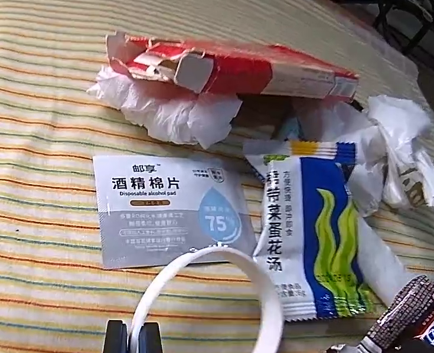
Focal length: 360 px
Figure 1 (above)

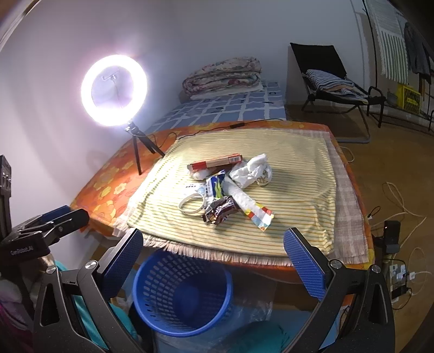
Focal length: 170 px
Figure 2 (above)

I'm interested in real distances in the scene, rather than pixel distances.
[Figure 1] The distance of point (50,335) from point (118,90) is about 4 inches.
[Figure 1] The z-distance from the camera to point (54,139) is 6 inches.
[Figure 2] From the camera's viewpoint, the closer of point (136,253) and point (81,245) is point (136,253).
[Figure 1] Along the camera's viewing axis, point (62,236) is 6 inches out.
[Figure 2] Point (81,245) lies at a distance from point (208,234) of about 34 inches.
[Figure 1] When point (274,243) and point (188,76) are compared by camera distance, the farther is point (274,243).
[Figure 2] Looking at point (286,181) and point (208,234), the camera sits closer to point (208,234).
